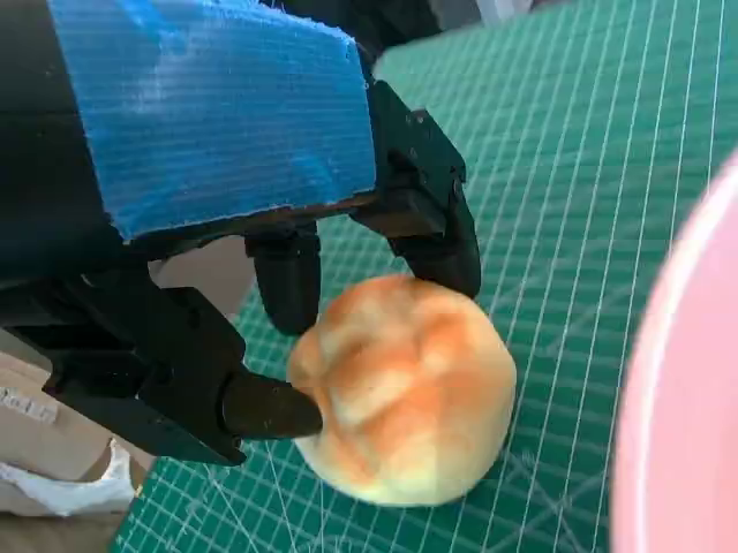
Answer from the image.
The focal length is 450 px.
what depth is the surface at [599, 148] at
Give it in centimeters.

20.0 cm

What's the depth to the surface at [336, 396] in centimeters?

12.1 cm

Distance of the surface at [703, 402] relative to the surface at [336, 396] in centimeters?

8.2 cm

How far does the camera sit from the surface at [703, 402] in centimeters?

6.3 cm

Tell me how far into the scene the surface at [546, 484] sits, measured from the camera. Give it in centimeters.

13.7 cm

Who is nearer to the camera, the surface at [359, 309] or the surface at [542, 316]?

the surface at [359, 309]

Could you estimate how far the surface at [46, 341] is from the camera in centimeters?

7.5 cm

